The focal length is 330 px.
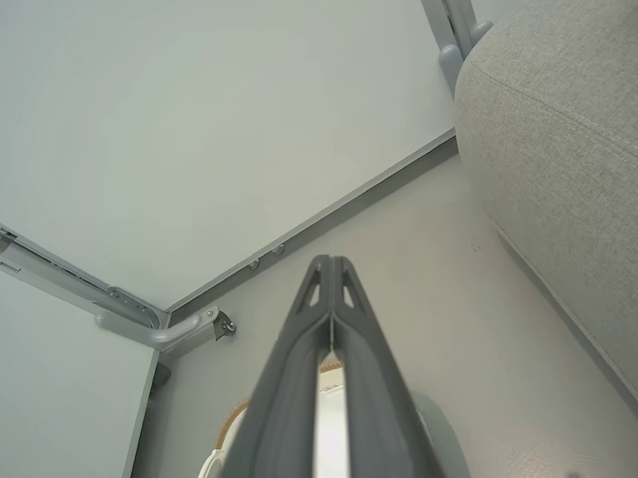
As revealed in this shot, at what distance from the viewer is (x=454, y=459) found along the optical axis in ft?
1.373

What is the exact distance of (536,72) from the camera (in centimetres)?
26.2

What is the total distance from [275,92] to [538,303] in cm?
55.9

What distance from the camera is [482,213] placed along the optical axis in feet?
2.028

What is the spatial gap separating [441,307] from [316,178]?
374 millimetres

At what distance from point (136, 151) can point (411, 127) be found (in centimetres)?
56.0

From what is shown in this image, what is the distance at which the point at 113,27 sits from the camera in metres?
0.509

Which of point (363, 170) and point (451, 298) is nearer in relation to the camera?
point (451, 298)

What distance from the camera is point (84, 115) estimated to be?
0.587 meters

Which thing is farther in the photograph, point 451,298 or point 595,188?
point 451,298

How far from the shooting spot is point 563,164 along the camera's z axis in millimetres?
233

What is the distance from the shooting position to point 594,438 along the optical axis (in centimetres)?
35.3

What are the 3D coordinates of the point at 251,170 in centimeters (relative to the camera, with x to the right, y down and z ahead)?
(-14.5, -14.6, 70.2)

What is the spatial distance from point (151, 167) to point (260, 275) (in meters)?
0.400

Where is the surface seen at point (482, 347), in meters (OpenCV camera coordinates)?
(0.242, 0.161, 0.479)

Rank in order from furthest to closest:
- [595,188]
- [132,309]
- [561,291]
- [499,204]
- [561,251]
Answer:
[132,309] → [499,204] → [561,291] → [561,251] → [595,188]

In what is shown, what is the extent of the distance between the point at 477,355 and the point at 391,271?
229 mm

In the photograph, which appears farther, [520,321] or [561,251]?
[520,321]

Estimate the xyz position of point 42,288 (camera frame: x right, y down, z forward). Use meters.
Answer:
(-0.593, 0.107, 0.688)

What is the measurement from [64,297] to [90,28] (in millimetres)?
553

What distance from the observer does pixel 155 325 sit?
933 mm

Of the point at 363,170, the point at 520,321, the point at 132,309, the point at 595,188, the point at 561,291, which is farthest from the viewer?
the point at 132,309

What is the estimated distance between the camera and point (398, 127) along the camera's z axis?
676 millimetres
